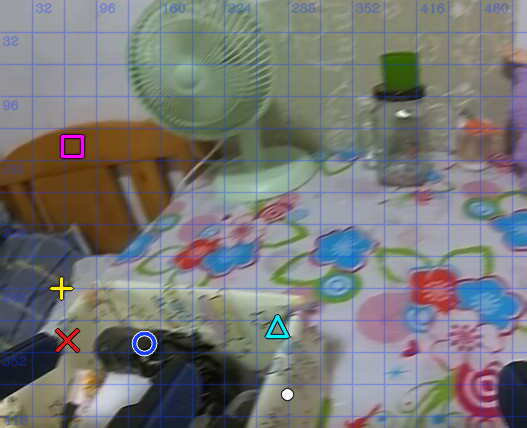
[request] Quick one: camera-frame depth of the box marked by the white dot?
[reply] approximately 201 mm
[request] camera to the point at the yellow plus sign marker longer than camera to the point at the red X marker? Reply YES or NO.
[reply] YES
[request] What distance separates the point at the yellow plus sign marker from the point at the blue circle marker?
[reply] approximately 787 mm
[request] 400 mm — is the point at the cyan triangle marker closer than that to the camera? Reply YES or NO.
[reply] YES
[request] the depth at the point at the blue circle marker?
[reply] approximately 235 mm
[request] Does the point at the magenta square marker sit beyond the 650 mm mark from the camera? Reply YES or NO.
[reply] YES
